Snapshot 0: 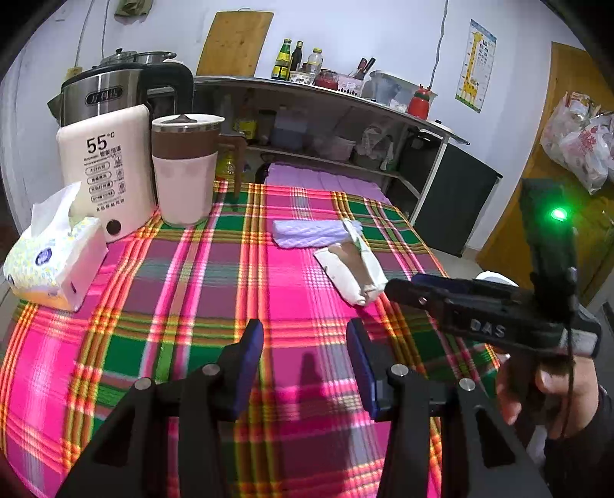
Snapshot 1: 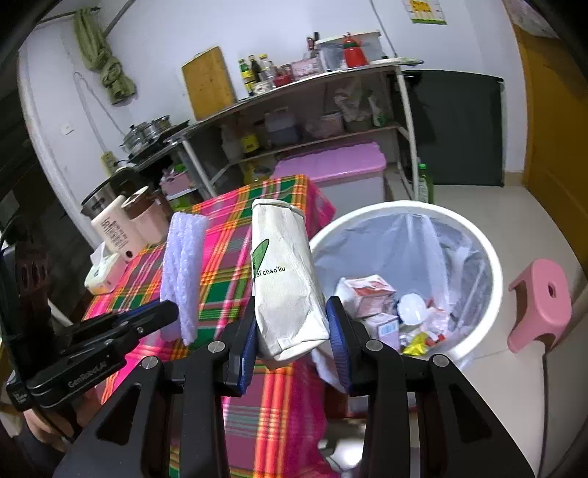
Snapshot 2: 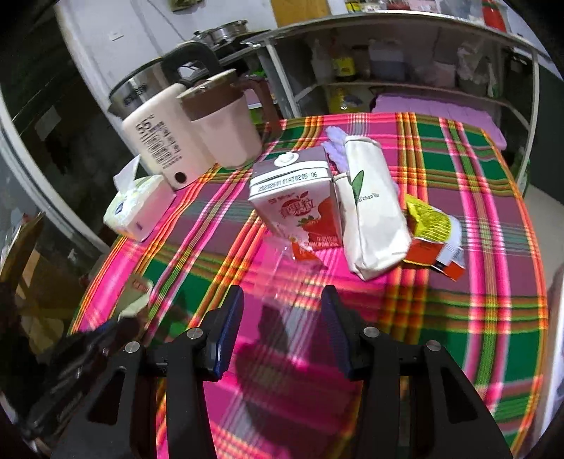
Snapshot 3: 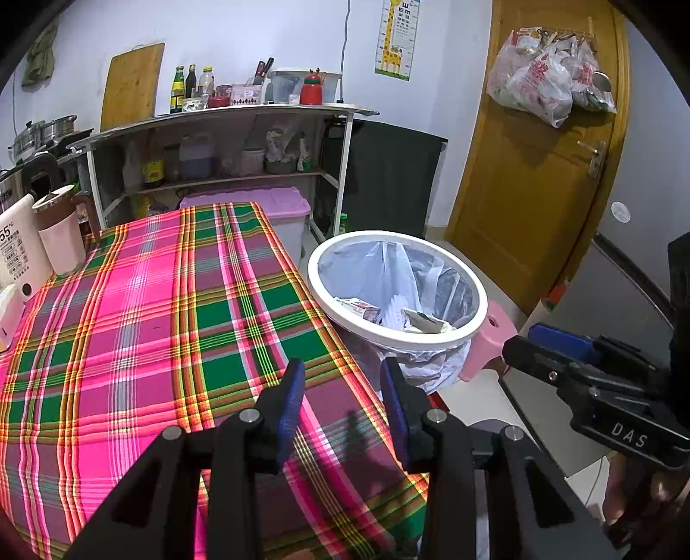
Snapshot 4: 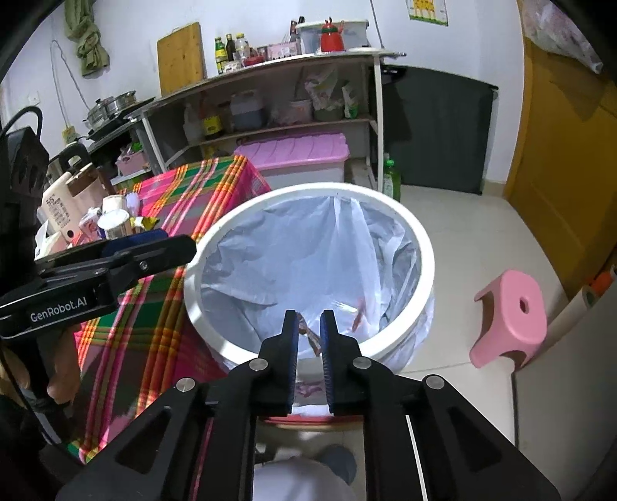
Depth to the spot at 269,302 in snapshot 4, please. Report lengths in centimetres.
It's about 33.4 cm away.

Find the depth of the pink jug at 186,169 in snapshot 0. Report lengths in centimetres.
It's roughly 22.3 cm from the lens.

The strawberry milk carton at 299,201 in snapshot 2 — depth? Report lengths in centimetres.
12.8 cm, roughly.

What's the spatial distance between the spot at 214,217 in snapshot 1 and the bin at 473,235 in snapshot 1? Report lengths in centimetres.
Looks like 47.9 cm.

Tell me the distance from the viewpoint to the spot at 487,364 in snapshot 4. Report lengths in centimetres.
Close to 51.4 cm.

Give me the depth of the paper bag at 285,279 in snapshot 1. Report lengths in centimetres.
Close to 10.9 cm.

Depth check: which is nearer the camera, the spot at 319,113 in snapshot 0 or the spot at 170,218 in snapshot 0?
I'd say the spot at 170,218 in snapshot 0.

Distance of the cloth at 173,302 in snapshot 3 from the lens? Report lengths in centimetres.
About 25.5 cm from the camera.

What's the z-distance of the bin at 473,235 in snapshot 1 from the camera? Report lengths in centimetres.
It's 20.8 cm away.

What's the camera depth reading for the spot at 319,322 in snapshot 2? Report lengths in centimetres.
I'd say 13.4 cm.

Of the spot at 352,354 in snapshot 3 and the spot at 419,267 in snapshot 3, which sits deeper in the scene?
The spot at 419,267 in snapshot 3 is further away.

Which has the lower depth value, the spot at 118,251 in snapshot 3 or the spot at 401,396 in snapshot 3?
The spot at 401,396 in snapshot 3.

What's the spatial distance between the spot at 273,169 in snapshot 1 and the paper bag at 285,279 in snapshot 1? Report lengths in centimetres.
The distance is about 131.4 cm.

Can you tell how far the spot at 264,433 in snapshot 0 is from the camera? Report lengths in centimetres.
It's roughly 12.8 cm from the lens.

